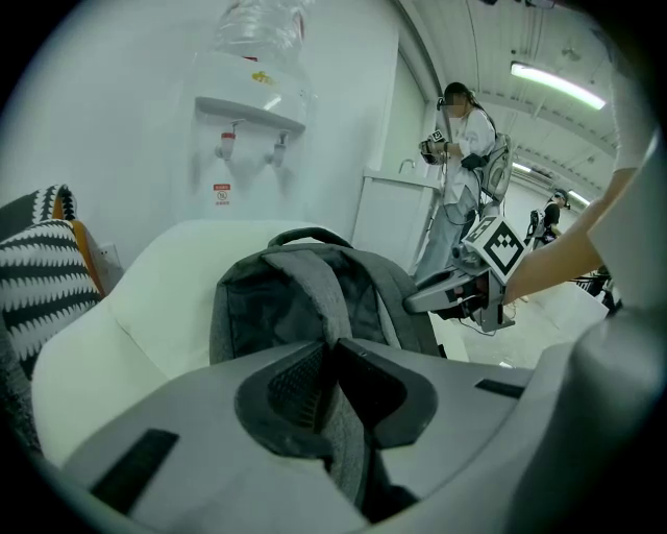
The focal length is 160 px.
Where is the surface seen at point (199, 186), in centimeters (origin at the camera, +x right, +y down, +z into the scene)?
(-24.9, -14.8, 22.8)

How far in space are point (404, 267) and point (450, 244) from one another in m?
0.336

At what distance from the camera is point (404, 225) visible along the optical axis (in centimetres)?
96.6

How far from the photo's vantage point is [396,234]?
3.348 ft

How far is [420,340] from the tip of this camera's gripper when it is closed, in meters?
0.150

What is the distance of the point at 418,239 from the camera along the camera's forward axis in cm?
93.4

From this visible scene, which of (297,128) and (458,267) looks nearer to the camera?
(458,267)

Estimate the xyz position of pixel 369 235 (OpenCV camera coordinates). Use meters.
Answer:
(0.288, -0.219, 1.154)

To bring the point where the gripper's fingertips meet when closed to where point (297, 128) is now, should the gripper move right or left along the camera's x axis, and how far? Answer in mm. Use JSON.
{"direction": "left", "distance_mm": 87}

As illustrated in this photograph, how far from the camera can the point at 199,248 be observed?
16.9 cm

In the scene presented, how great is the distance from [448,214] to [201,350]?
45.76 inches

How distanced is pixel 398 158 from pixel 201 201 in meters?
1.808

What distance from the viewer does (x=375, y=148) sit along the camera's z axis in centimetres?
101.1

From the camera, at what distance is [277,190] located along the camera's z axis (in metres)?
0.357

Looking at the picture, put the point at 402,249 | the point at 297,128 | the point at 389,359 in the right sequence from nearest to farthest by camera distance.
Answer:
the point at 389,359, the point at 297,128, the point at 402,249

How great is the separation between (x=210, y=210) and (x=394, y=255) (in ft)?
3.477

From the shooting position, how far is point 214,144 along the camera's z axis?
0.205 metres

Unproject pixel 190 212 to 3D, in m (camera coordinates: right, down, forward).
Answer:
(-0.267, -0.098, 0.230)

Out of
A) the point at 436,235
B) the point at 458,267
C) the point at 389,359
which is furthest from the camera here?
the point at 436,235

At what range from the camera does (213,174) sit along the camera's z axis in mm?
239

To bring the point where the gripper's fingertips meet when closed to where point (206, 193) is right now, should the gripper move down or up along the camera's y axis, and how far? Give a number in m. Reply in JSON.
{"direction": "up", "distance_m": 0.193}

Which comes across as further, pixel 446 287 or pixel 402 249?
pixel 402 249

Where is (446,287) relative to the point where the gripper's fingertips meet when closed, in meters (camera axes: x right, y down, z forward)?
(0.148, -0.022, 0.074)

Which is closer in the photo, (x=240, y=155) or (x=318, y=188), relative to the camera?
(x=240, y=155)

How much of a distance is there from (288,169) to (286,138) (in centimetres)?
7.5

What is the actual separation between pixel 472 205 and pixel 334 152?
0.892 metres

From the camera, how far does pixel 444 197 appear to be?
2.595 ft
